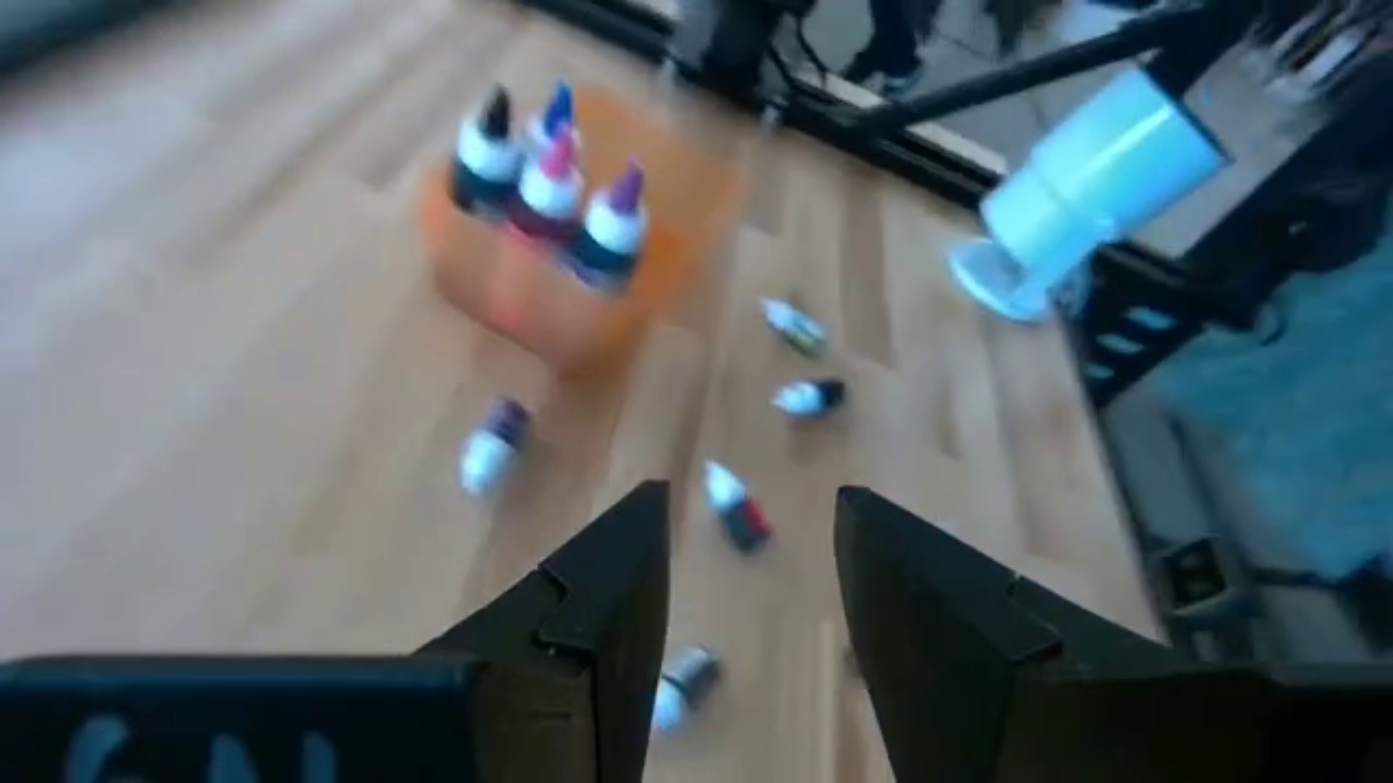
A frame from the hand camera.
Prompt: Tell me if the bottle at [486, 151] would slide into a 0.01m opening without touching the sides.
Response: no

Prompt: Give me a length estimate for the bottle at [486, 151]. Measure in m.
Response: 0.061m

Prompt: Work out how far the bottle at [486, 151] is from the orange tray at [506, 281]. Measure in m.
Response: 0.065m

